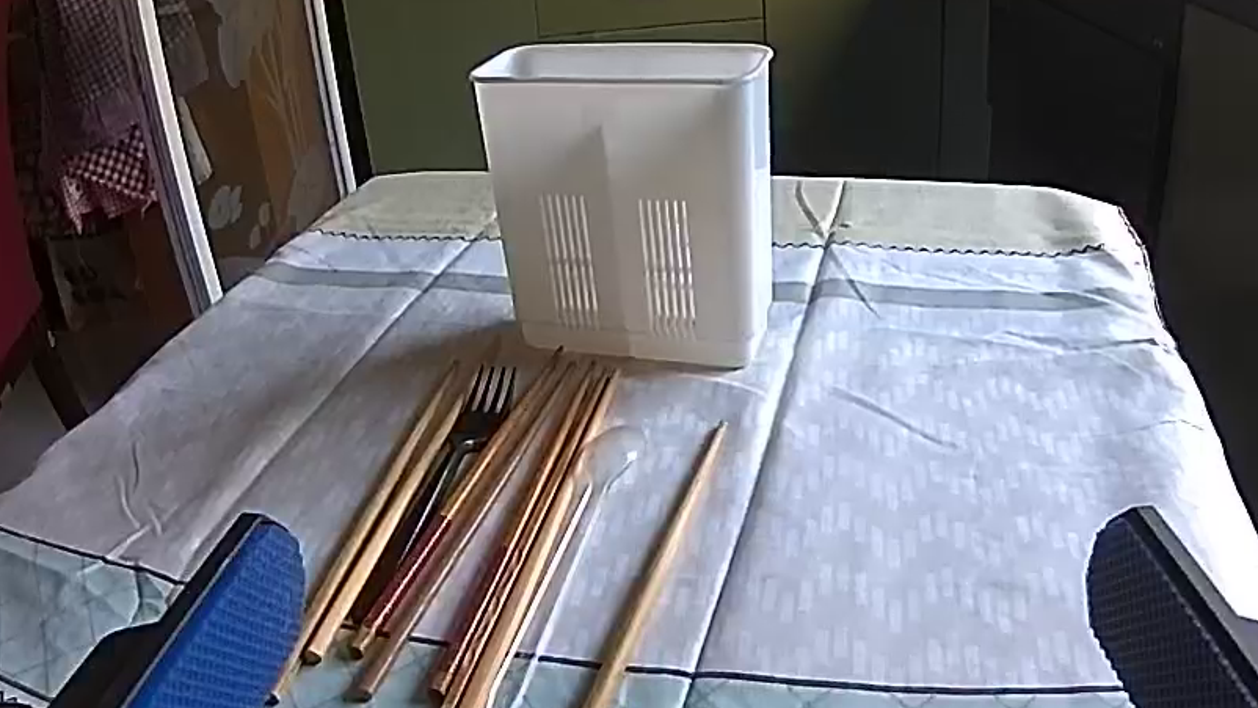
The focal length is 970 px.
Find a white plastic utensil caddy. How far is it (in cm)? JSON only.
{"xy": [626, 151], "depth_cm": 46.1}
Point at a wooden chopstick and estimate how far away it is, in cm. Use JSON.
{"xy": [661, 561], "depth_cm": 38.0}
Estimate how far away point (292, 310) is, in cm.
59.7
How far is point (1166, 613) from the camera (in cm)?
9.1
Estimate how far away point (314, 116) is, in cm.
175.0
